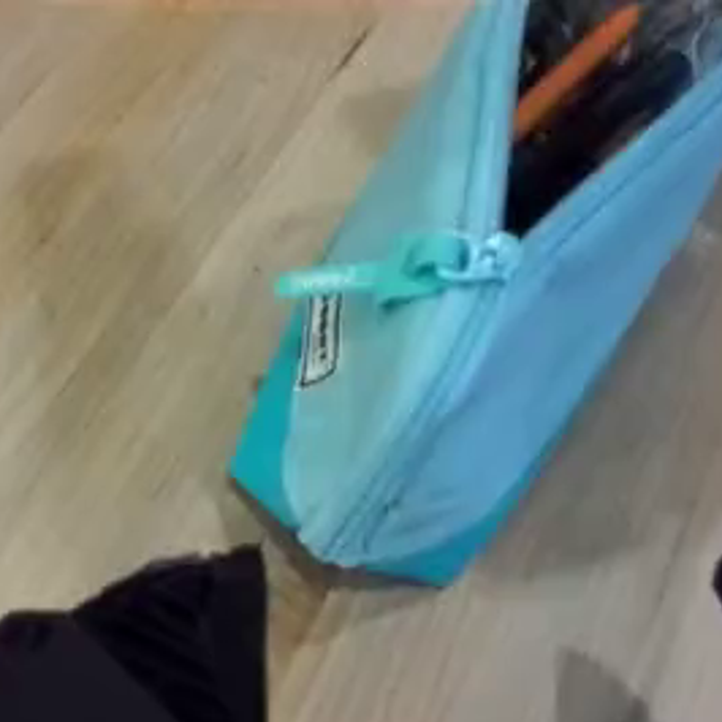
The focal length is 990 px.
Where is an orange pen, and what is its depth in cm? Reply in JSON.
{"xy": [555, 90], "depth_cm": 32.2}
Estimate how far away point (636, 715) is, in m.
0.29
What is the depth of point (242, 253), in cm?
34.2
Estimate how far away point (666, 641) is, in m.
0.30
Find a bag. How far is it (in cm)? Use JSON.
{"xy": [457, 327], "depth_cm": 22.8}
